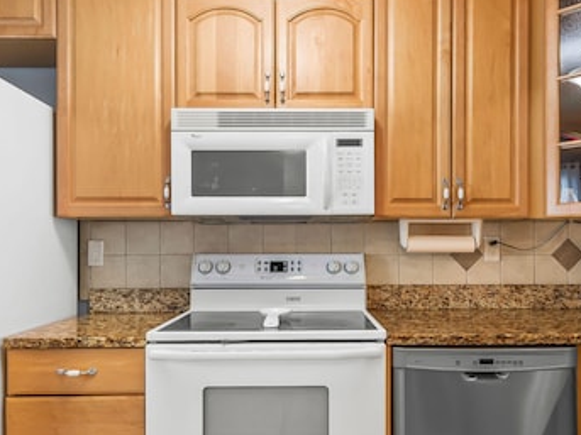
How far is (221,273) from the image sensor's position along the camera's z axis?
2.32 metres

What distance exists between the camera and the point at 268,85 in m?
2.15

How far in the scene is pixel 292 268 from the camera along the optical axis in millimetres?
2316

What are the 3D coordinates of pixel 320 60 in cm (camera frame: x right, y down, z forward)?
(11, -56, 216)

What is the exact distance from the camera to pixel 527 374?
5.68ft

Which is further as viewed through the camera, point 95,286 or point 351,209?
point 95,286

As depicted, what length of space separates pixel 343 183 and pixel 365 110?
26 centimetres

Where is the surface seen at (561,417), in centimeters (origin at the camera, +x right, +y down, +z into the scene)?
(82, 61, 171)

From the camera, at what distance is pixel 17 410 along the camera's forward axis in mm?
1788

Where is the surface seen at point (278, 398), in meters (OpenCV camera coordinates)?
(-0.04, 0.55, 1.76)

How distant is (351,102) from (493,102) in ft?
1.68

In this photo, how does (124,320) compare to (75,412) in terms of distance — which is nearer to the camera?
(75,412)

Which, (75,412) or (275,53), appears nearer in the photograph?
(75,412)

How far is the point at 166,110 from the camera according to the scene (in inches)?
85.2

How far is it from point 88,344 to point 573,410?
58.5 inches

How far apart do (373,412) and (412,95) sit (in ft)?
3.66

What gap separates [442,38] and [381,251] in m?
0.84

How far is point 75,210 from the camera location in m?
2.17

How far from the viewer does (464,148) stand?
6.98 ft

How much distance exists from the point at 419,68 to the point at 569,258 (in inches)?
39.9

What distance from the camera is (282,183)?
2.07 metres
